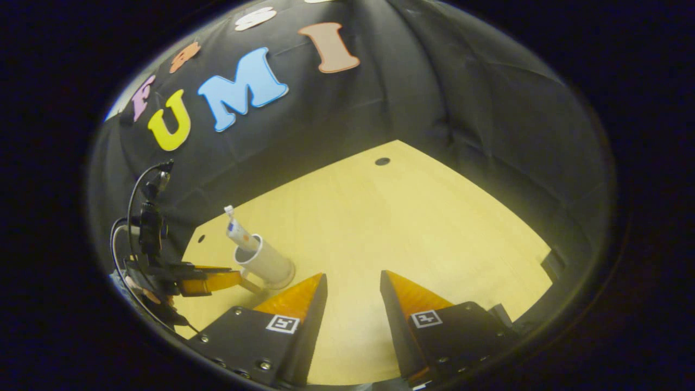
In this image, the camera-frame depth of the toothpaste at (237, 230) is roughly 24 cm.
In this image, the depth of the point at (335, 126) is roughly 63 cm.
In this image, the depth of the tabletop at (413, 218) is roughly 36 cm.
